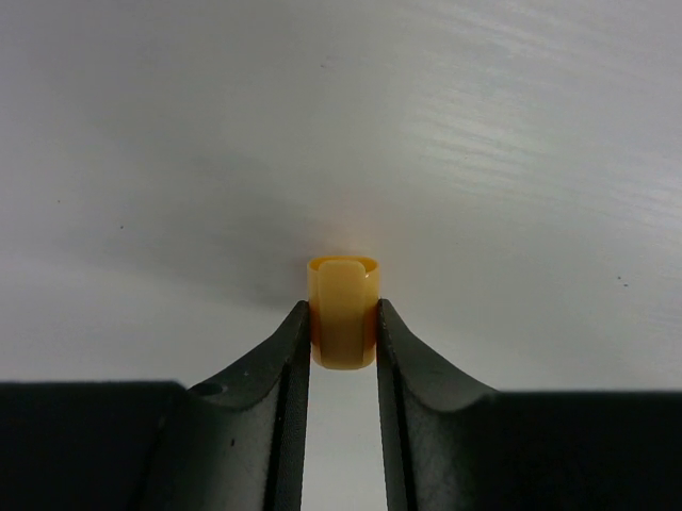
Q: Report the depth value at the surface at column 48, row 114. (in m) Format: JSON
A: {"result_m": 0.127}
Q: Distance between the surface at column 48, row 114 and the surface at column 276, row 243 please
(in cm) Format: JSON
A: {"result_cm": 8.1}
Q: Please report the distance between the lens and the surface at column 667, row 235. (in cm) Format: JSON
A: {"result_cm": 14.7}
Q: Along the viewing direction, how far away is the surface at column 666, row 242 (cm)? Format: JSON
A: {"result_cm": 14.8}
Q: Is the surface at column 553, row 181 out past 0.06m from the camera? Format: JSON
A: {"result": true}
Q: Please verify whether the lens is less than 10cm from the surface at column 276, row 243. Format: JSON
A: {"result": false}
